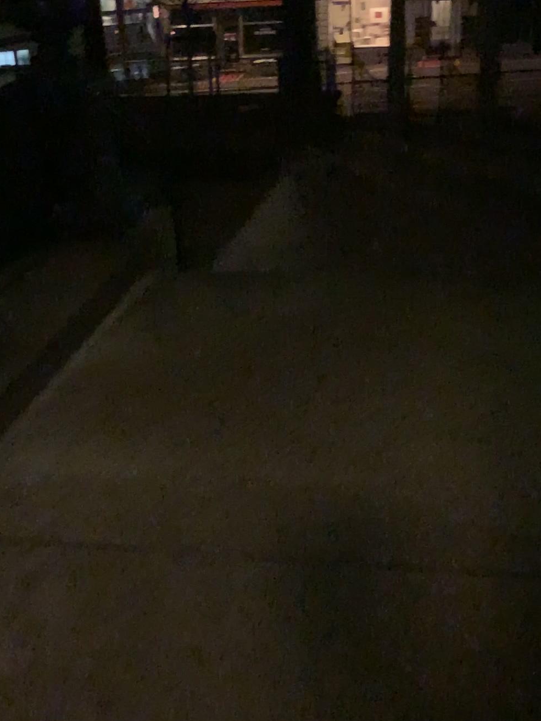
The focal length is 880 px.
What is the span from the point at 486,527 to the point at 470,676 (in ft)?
1.93

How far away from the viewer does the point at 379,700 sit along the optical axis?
6.17ft

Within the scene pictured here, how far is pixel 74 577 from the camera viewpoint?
91.5 inches

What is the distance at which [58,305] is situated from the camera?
3.83m

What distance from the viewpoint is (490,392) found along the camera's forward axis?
10.5ft

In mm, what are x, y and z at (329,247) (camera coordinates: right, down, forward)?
(336, -634, 5005)

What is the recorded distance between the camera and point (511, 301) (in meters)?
4.05

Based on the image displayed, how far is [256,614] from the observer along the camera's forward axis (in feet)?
7.09

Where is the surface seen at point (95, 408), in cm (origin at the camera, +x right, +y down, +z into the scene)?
(-65, 18, 322)

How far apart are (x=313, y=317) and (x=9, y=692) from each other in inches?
93.6

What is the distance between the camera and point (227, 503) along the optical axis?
263cm

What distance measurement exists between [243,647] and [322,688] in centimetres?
23

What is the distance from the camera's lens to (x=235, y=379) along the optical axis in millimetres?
3405

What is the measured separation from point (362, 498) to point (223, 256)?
8.34 ft

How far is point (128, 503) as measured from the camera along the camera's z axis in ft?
8.69

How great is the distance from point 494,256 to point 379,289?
31.6 inches

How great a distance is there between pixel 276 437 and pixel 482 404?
752mm

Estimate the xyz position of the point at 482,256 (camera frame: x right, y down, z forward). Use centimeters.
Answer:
(113, -55, 473)
